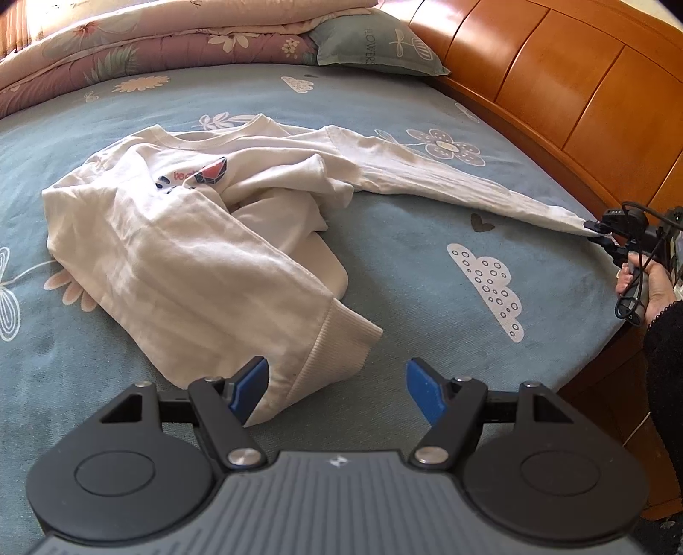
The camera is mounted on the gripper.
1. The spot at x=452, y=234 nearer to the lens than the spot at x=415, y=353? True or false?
False
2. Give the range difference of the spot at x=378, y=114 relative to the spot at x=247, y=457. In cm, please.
52.5 cm
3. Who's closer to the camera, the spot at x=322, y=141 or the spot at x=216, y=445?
The spot at x=216, y=445
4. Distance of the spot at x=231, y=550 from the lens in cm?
3.5 cm
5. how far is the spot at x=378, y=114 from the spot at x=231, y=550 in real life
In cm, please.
68.7 cm
